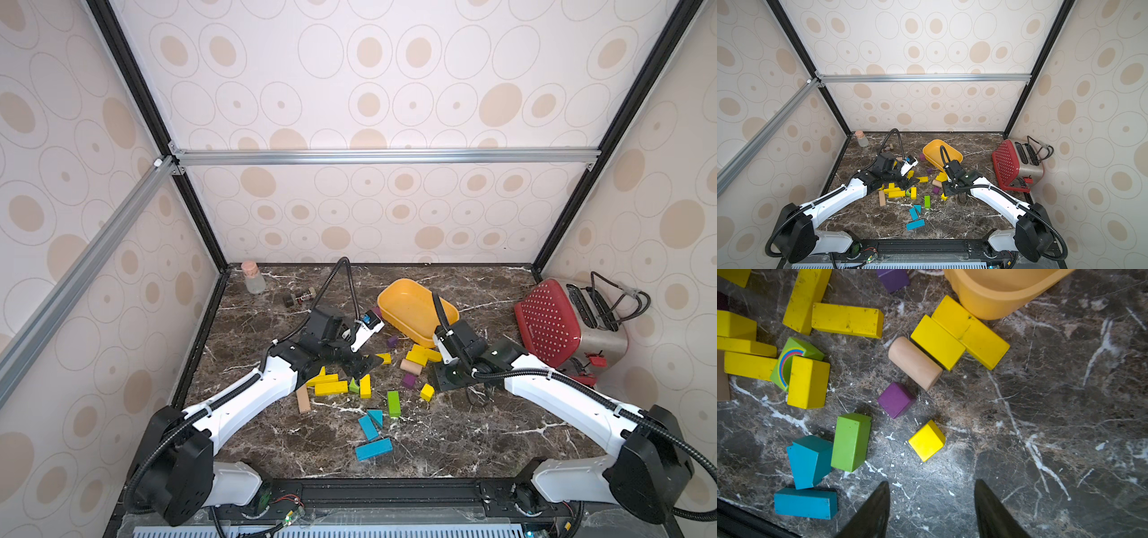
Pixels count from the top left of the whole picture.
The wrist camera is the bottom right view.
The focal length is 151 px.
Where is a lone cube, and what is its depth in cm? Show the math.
Location: (926, 439)
Edges: (919, 430), (937, 452)
Apparent span = √((937 - 919)² + (452 - 430)²) = 28 px
Real span ≈ 3.0 cm
Distance from the camera = focal length × real span / apparent span = 151 × 3.0 / 28 = 16.2 cm
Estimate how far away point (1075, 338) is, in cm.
16.9
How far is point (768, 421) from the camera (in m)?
0.228
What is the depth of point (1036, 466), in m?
0.182
